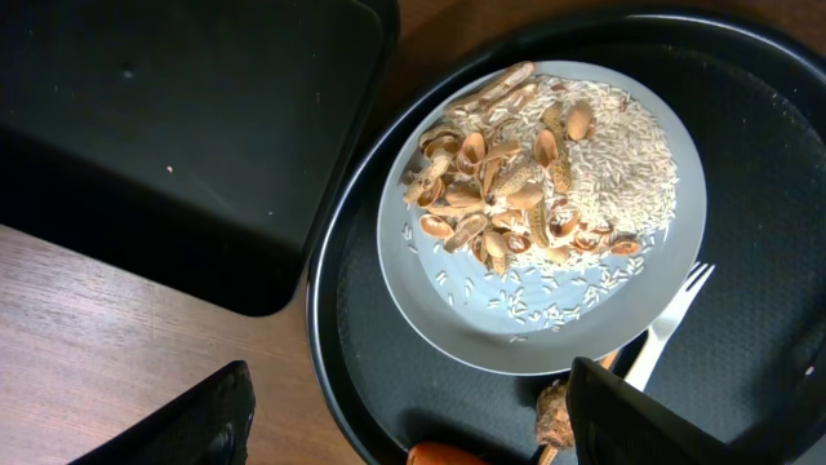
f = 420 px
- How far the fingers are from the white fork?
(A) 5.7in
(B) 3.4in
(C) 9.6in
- C
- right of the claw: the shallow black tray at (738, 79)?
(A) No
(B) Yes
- B
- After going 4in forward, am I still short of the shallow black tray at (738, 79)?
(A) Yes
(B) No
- A
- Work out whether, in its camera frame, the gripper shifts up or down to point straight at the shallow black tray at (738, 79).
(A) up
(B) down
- A
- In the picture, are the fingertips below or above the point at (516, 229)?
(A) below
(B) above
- A
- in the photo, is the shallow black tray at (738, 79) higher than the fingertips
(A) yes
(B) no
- A
